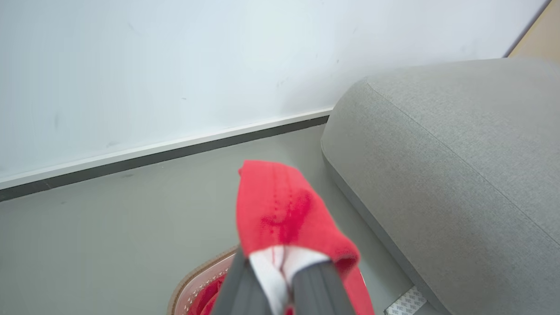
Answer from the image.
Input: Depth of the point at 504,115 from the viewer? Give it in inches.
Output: Approximately 16.6 inches.
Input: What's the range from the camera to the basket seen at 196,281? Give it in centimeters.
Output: Close to 35.6 centimeters.
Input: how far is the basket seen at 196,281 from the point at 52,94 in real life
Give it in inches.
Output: Just about 18.7 inches.
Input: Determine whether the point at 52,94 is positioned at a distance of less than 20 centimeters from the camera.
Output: No
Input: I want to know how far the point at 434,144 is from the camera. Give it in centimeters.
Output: Around 40.4 centimeters.
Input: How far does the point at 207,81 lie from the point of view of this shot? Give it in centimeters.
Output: It's about 58.6 centimeters away.
